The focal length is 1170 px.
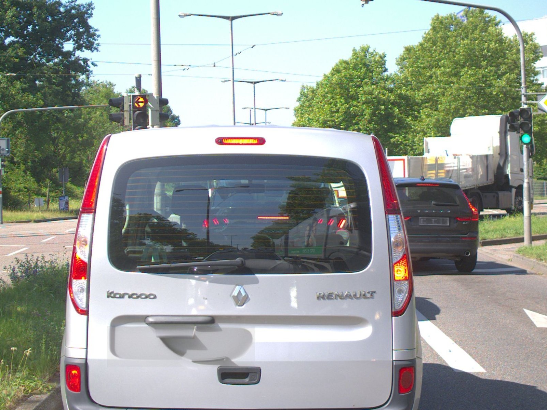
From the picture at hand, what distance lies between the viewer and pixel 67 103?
70011 mm

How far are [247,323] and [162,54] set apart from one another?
19.0 meters

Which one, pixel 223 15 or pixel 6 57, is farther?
pixel 6 57

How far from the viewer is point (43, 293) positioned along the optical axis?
43.5 feet

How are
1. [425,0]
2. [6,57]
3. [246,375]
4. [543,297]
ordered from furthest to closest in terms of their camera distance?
[6,57]
[425,0]
[543,297]
[246,375]

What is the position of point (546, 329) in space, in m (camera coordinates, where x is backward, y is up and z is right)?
(-12.44, -1.31, 2.89)

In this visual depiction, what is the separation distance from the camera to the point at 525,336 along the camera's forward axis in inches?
465

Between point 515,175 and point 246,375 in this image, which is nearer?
point 246,375

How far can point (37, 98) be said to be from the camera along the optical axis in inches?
2668

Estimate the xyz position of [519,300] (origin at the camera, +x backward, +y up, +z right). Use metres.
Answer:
(-15.53, -1.25, 3.25)

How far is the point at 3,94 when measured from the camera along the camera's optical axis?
220ft

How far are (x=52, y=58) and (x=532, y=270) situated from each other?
56.8 metres

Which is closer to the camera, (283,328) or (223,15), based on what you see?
(283,328)

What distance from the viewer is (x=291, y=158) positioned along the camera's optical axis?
5407mm

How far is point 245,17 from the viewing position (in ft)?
196

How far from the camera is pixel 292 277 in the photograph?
5325mm

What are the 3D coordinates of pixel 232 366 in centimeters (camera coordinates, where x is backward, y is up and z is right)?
(-555, -76, -19)

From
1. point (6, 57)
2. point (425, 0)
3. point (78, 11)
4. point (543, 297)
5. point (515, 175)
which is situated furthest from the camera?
point (78, 11)

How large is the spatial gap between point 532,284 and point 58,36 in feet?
194

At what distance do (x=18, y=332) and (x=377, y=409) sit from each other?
514cm

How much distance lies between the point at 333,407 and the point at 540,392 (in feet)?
12.3

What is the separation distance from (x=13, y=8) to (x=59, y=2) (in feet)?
17.4

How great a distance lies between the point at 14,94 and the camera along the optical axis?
67.2 m
